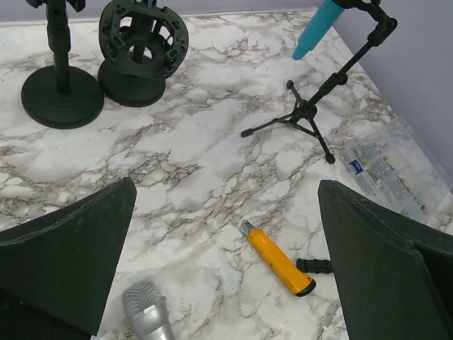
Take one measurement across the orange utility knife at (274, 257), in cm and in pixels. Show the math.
Real span ≈ 14.0 cm
Opposite edges: (242, 225), (309, 292)
Span in pixels = sqrt((309 - 242)^2 + (292 - 225)^2) = 95 px
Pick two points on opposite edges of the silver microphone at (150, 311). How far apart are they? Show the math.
Real span ≈ 4.4 cm
Opposite edges: (126, 317), (165, 308)
Span in pixels = sqrt((165 - 126)^2 + (317 - 308)^2) = 40 px
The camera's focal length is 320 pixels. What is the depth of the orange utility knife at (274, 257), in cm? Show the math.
Depth = focal length * real span / span in pixels = 320 * 14.0 / 95 = 47.2 cm
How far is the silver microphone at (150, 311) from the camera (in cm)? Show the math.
Depth = focal length * real span / span in pixels = 320 * 4.4 / 40 = 35.2 cm
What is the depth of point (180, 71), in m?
0.60
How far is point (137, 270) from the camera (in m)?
0.41
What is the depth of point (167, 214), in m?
0.46
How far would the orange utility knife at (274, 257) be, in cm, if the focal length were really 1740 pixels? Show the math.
Depth = focal length * real span / span in pixels = 1740 * 14.0 / 95 = 256.4 cm
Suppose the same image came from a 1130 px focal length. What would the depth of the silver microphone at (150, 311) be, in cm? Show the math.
Depth = focal length * real span / span in pixels = 1130 * 4.4 / 40 = 124.3 cm
